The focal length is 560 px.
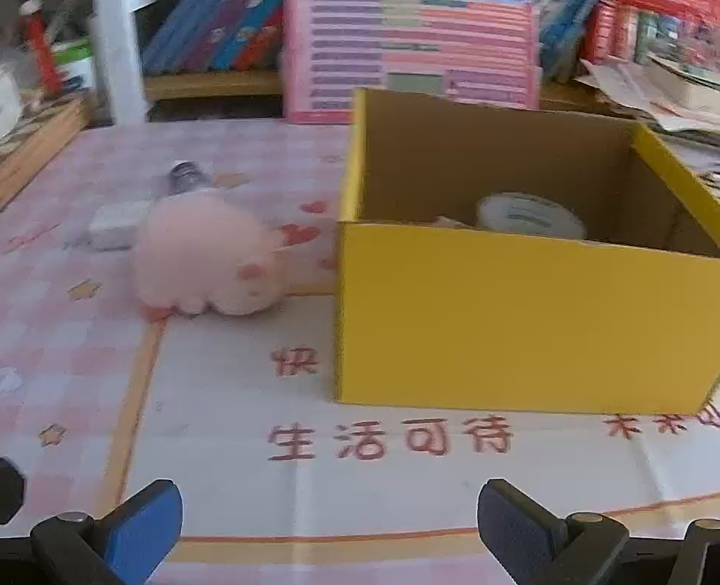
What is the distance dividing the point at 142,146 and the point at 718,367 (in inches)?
24.96

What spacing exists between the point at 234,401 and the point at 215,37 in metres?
0.602

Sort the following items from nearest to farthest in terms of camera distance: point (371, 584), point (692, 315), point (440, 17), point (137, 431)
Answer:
point (371, 584) < point (692, 315) < point (137, 431) < point (440, 17)

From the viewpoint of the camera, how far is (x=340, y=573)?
23.9 cm

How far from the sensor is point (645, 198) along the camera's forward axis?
411 millimetres

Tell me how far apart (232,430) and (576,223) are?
0.300 m

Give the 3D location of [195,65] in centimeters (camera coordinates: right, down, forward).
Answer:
(-23.2, -33.5, 74.7)

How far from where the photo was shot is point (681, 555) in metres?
0.070

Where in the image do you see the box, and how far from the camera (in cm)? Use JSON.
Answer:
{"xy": [547, 323], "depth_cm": 28.1}

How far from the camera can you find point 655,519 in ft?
0.863

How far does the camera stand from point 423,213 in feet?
1.594

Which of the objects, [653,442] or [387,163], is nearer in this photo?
[653,442]

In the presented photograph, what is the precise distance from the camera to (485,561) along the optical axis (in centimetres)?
24.6

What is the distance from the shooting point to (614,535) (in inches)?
3.13

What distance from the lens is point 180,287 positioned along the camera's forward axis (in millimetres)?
360

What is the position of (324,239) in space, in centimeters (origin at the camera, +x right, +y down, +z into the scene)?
(-3.0, -4.4, 46.9)

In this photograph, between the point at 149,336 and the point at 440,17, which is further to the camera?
the point at 440,17

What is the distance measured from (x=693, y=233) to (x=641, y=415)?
5.13 inches
